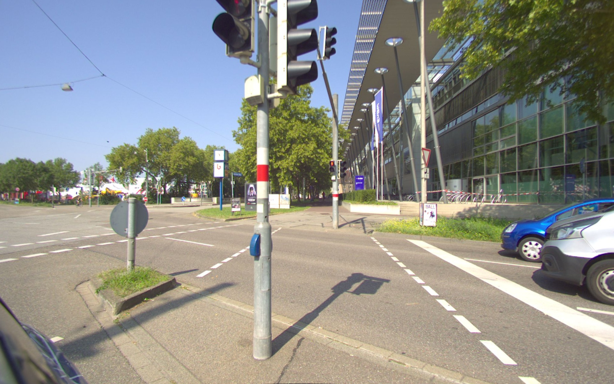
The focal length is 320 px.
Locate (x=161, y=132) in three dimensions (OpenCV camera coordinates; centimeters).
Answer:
(-3343, -1357, 7567)

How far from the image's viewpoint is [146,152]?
2706 inches

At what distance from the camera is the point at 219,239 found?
457 inches

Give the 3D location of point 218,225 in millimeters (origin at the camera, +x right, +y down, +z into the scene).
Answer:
(-4726, 1895, 17954)

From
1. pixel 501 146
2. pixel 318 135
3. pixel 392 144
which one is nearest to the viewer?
pixel 501 146

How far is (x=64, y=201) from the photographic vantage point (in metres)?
68.3

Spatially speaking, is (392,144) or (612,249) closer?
(612,249)

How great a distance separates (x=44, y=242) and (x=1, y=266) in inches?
161

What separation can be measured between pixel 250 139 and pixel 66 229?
23.5 meters

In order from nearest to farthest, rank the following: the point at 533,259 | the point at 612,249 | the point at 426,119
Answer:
the point at 612,249 < the point at 533,259 < the point at 426,119

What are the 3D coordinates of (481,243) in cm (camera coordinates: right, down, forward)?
(584, 167, 1040)

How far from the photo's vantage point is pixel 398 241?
443 inches

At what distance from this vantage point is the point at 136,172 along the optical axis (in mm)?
68116

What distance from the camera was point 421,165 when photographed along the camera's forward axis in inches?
497

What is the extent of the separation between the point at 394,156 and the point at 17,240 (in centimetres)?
3802

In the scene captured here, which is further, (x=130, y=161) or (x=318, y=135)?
(x=130, y=161)

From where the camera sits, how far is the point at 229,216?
22.2 m

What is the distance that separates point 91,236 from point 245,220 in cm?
978

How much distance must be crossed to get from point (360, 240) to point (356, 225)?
5.28 meters

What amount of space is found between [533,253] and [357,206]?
18.7m

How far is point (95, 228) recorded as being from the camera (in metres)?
15.3

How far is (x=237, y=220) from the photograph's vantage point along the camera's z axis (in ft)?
66.9

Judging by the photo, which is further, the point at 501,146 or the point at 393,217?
the point at 501,146
